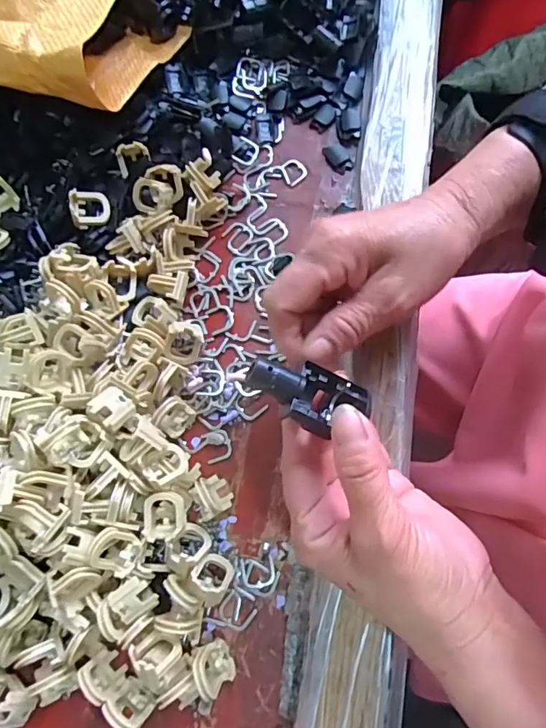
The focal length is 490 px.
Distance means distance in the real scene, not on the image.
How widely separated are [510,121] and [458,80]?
37.9cm

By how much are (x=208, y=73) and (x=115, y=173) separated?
0.348 ft

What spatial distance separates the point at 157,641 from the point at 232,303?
0.200m

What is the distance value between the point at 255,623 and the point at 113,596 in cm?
7.8

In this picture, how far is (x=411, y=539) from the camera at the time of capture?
187 millimetres

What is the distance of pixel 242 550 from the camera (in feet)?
0.938

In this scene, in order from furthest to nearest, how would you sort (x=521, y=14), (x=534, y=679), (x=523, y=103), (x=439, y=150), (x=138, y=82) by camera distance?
(x=521, y=14) > (x=439, y=150) > (x=138, y=82) > (x=523, y=103) > (x=534, y=679)

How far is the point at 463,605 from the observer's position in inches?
7.49

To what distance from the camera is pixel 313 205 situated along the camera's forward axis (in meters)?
0.340

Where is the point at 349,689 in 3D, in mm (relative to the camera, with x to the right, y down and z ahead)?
(39, 164, 247)

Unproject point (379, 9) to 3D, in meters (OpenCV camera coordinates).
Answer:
(0.078, -0.259, 0.357)

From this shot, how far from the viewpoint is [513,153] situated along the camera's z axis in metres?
0.233

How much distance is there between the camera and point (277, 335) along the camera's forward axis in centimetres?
23.1

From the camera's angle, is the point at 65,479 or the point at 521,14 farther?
the point at 521,14

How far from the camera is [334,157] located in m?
0.347

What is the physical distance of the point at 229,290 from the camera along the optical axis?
1.077 ft

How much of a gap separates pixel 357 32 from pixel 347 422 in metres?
0.313

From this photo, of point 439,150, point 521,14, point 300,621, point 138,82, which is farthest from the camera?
point 521,14

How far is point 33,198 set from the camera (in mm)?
346

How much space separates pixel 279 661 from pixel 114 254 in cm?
26.1

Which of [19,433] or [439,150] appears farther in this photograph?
[439,150]

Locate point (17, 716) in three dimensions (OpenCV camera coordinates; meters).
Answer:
(-0.134, 0.186, 0.267)

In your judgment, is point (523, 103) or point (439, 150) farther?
point (439, 150)
